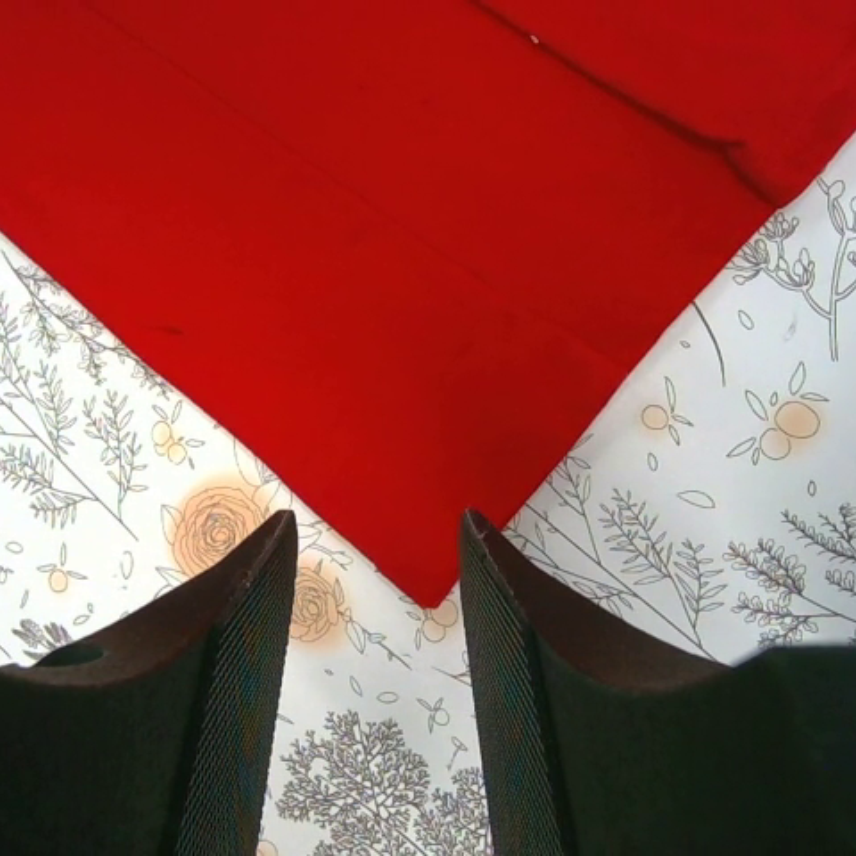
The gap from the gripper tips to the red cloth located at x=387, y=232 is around 13.7 cm.
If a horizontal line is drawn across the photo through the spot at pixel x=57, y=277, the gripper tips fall below it.
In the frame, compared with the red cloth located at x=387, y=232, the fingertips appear lower.
